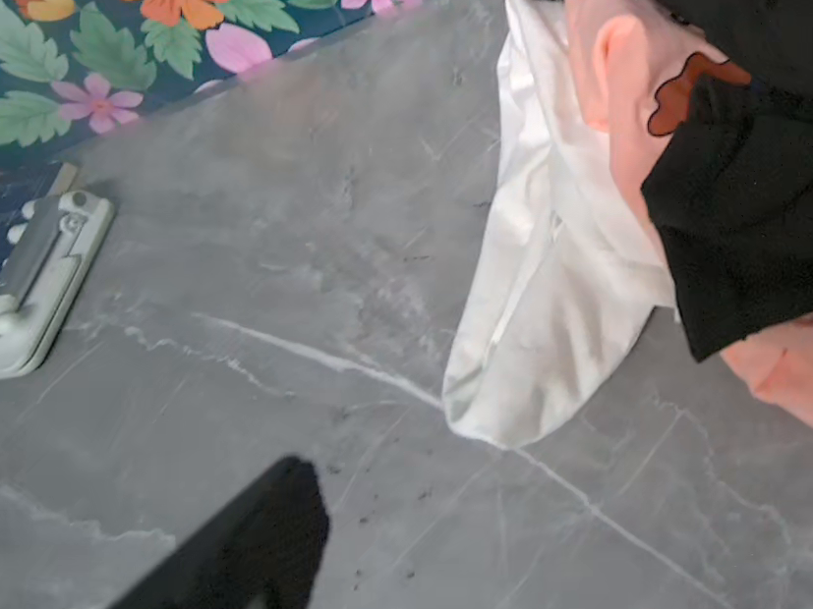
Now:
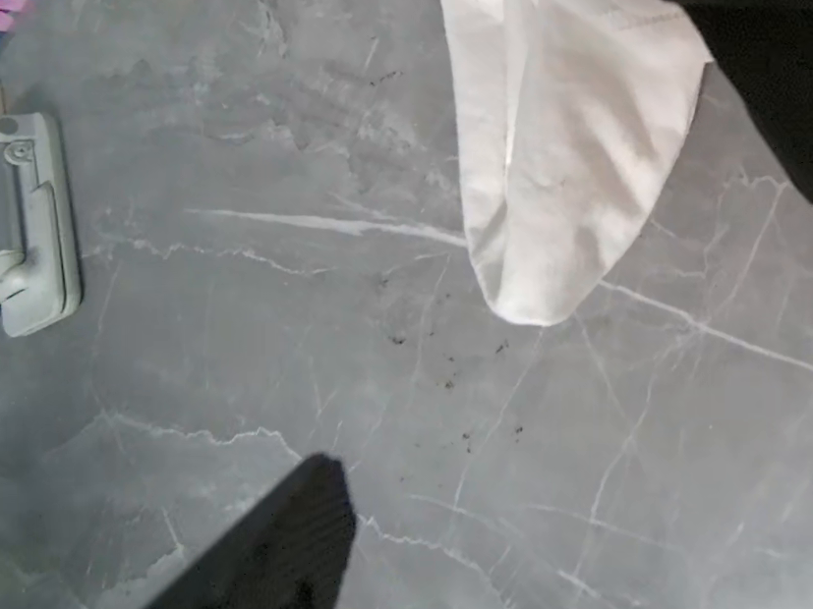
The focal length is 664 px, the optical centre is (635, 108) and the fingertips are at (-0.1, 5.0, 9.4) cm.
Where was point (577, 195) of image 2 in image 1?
[543, 362]
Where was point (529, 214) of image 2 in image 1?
[507, 362]
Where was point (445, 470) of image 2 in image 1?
[326, 603]
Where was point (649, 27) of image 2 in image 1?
[626, 269]
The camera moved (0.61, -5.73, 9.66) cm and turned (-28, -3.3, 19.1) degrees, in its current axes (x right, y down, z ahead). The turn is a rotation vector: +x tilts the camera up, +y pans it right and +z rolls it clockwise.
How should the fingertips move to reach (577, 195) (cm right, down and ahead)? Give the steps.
Match in image 1: (543, 362)
Lens distortion: small, but non-square pixels can throw off triangulation
Depth by eye ~ 18.8 cm
Right of the camera ~ -1.7 cm
Down from the camera ~ 2.3 cm
Offset = (right, down, depth) - fingertips = (-1.7, 2.3, 18.8) - (-0.1, 5.0, 9.4) = (-1.6, -2.7, 9.4) cm
Between the fingers? no
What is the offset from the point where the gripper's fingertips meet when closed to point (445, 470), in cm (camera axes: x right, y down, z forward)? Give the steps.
Match in image 1: (326, 603)
Lens distortion: small
Without the rotation = (326, 603) rotated by (28, 3.3, -19.1) degrees = (521, 258)
Parallax in y = 258 - 470 = -212 px
Pixels from centre = 258 - 108 = 150 px
Depth = (focal length * move down - pixels from centre * move ahead) / parallax = (664 * (-5.73) - 150 * 9.66) / (-212) = (-3804.72 - 1449) / (-212) = -5253.72 / (-212) = 24.8 cm
Right of the camera ~ -7.2 cm
Down from the camera ~ 12.7 cm
Offset = (right, down, depth) - fingertips = (-7.2, 12.7, 24.8) - (-0.1, 5.0, 9.4) = (-7.1, 7.7, 15.4) cm
Between the fingers? no
